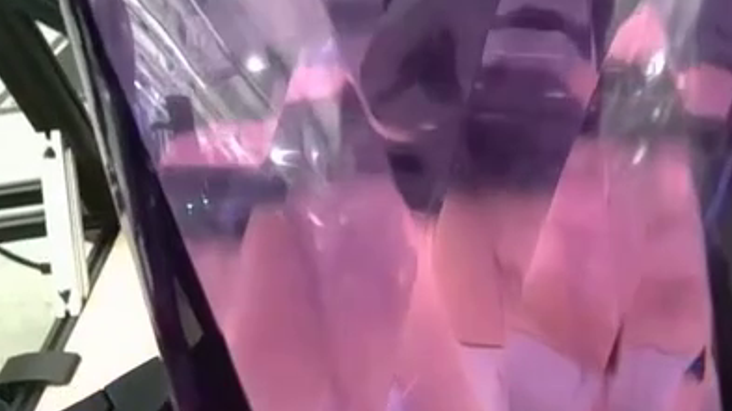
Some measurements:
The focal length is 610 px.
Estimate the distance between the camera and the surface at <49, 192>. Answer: About 52.1 cm.
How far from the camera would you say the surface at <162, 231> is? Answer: About 6.4 cm.
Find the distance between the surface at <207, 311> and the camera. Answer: About 6.6 cm.
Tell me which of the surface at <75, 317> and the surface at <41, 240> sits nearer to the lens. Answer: The surface at <75, 317>.
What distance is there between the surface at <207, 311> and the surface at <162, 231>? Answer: About 1.0 cm.
